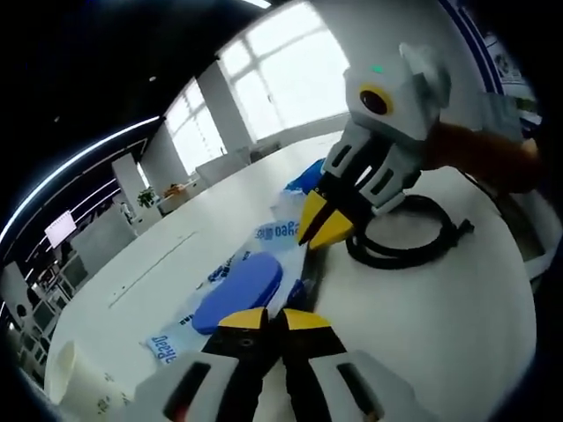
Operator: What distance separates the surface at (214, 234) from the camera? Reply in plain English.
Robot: Its depth is about 351 millimeters.
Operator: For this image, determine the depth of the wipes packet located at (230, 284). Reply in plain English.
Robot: 171 millimeters or so.
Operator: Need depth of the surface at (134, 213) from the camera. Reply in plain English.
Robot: Close to 4310 millimeters.
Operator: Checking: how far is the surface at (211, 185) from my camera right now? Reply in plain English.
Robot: It's 1367 millimeters away.
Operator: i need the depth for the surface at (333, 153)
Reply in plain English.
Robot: That's 166 millimeters.
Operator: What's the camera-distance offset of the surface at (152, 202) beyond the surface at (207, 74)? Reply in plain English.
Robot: It's 441 millimeters farther away.
